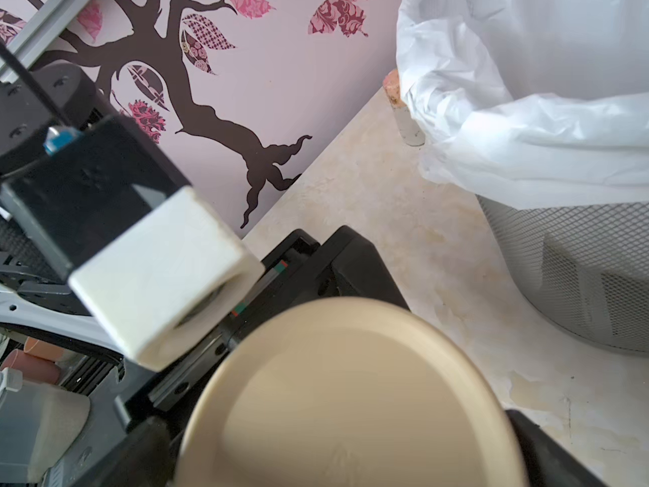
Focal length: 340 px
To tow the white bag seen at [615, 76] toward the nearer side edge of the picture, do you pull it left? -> No
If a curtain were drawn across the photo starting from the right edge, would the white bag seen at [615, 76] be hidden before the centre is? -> Yes
